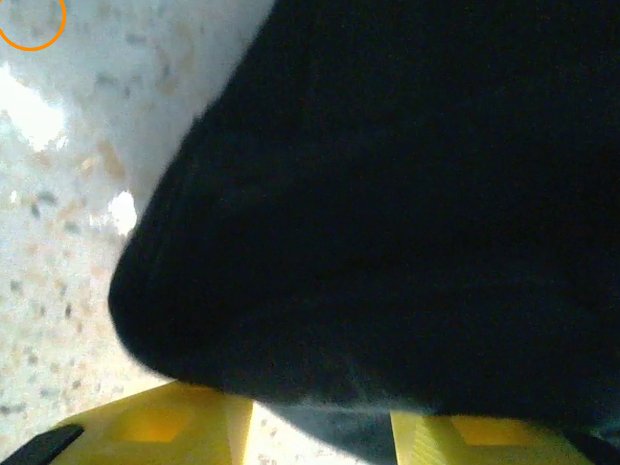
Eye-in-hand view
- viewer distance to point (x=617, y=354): 7.3 cm
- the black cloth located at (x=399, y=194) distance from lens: 7.5 cm
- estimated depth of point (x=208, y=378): 7.7 cm
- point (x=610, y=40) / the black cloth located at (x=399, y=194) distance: 4.4 cm
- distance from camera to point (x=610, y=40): 6.9 cm
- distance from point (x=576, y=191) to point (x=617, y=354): 3.1 cm
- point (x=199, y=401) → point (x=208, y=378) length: 0.6 cm
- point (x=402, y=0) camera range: 6.7 cm
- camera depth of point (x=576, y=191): 7.4 cm
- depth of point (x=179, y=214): 7.6 cm
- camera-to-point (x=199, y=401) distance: 7.1 cm
